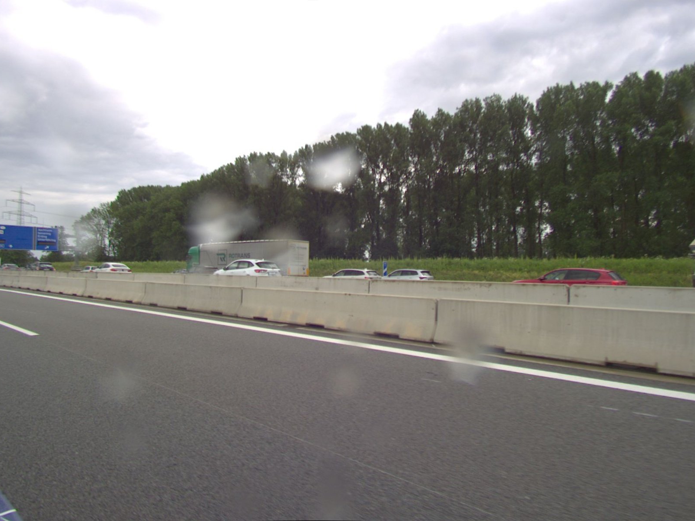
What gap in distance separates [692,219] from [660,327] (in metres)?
97.5

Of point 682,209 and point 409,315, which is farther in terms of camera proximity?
point 682,209

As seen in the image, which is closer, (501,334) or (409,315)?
(501,334)

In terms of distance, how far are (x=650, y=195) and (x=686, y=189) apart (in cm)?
529

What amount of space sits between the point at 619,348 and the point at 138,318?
1103 centimetres

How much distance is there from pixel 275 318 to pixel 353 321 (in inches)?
97.5

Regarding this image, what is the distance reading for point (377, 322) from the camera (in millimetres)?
9050

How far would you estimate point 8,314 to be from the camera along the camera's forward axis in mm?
12528

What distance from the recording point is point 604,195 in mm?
81631

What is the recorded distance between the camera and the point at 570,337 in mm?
6828

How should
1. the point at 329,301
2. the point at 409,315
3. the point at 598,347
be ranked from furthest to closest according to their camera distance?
the point at 329,301
the point at 409,315
the point at 598,347

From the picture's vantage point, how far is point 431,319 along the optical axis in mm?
8331

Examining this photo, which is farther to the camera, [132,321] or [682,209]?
[682,209]

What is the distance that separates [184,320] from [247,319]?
163cm

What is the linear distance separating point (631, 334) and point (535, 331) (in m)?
1.25

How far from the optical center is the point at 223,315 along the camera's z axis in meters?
12.3

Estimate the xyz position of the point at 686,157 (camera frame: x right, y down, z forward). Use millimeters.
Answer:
(58632, -17474, 79967)

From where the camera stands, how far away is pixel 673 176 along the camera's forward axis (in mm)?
83059

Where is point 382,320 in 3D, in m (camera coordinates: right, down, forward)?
(0.70, 1.20, 9.01)

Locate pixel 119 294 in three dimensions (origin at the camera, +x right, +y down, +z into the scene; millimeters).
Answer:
(-9384, 1362, 17164)

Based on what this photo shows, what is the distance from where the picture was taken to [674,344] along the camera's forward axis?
20.0 ft

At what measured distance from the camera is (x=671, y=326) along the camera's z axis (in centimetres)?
617

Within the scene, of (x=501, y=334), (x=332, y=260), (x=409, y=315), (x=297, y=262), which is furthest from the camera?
(x=332, y=260)
